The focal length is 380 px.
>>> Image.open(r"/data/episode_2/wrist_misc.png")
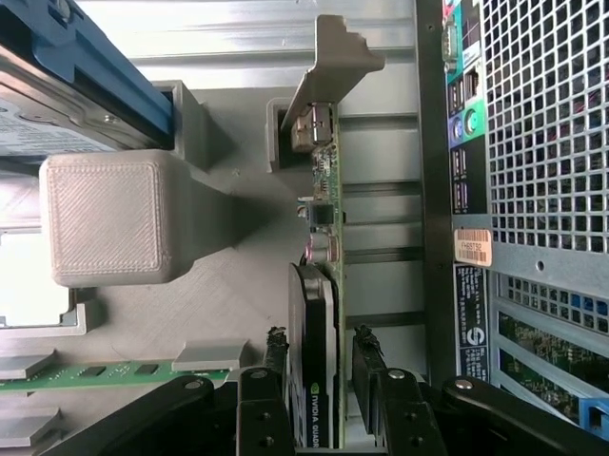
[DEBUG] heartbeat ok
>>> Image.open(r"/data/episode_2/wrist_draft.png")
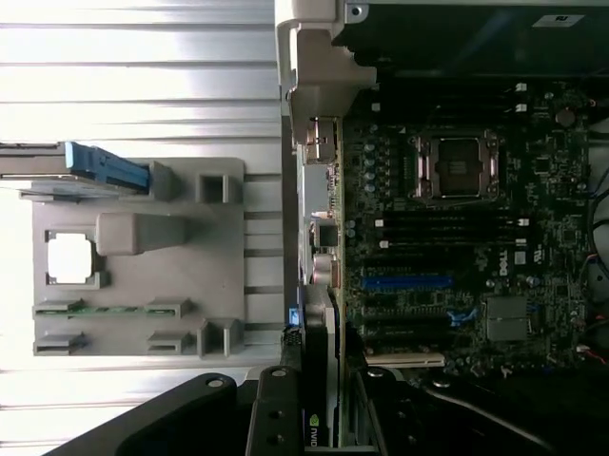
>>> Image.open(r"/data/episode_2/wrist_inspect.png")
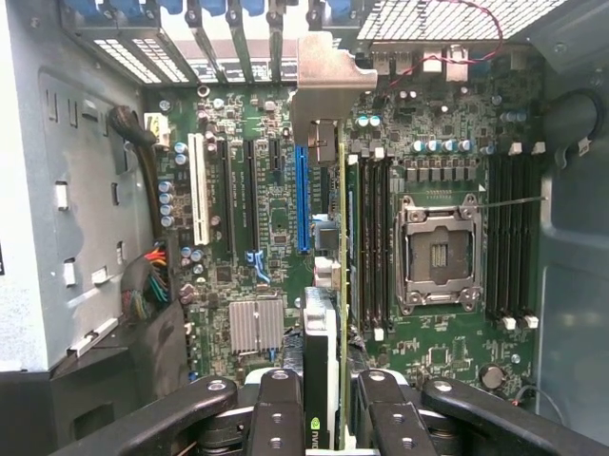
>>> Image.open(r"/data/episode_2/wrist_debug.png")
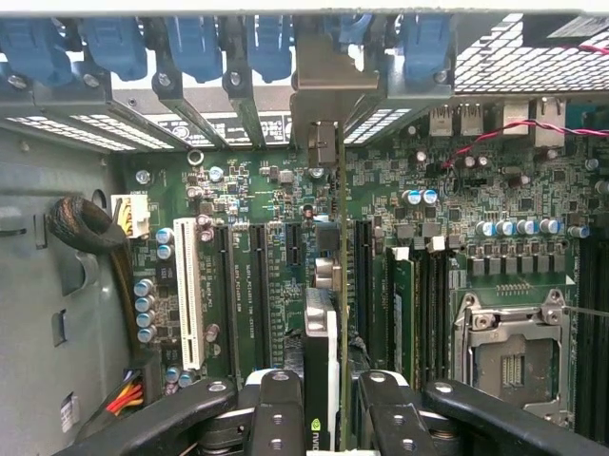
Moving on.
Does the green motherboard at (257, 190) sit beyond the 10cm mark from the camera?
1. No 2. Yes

2

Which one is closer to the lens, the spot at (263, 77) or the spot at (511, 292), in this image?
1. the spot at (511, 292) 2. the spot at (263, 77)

2

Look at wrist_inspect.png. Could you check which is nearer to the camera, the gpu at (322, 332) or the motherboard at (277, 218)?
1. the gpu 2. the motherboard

1

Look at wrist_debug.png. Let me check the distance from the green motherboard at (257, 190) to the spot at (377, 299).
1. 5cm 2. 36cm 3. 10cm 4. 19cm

3

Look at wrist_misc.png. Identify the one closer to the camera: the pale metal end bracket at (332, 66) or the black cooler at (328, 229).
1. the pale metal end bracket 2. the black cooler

1

